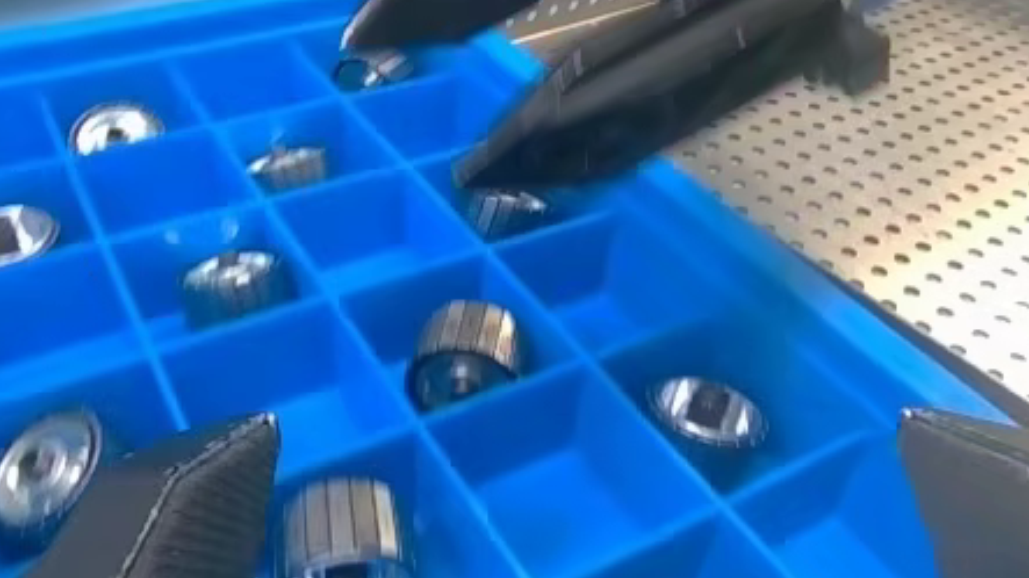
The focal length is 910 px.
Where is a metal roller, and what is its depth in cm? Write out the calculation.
Pixel: (344, 574)
Opposite edges: (282, 554), (412, 554)
Size in the image = 412 − 282 = 130 px
True size ≈ 3.1 cm
Distance from the camera = focal length × true size / size in the image = 910 × 3.1 / 130 = 21.7 cm
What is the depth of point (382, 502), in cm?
22.4
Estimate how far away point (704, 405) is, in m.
0.263
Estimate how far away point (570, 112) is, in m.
0.172
